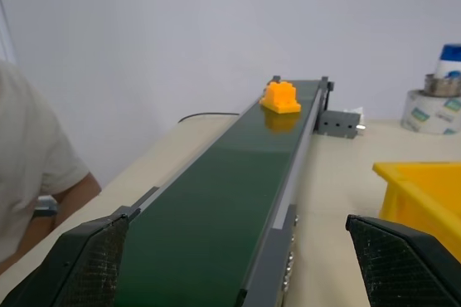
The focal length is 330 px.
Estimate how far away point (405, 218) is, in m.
0.23
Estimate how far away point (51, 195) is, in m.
0.70
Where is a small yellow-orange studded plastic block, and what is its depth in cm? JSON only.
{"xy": [279, 99], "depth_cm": 44.8}
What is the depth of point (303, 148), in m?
0.31
